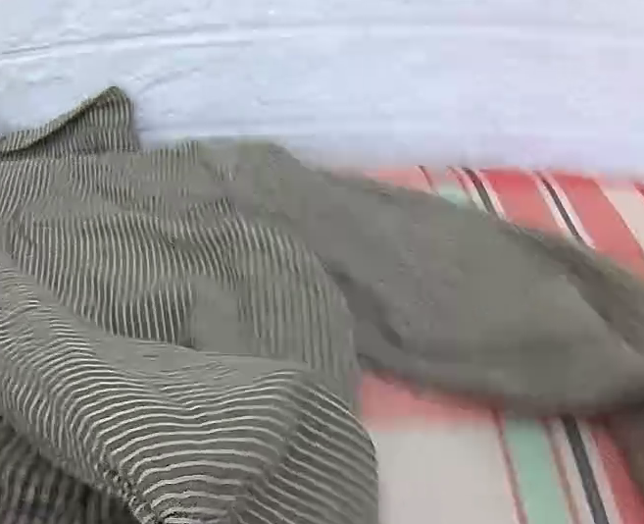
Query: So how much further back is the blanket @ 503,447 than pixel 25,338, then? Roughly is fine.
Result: About 99 millimeters.
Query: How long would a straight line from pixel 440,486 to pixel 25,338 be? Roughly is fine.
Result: About 171 millimeters.
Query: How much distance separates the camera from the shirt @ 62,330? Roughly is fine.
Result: About 204 millimeters.
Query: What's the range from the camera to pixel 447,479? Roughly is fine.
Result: About 285 millimeters.
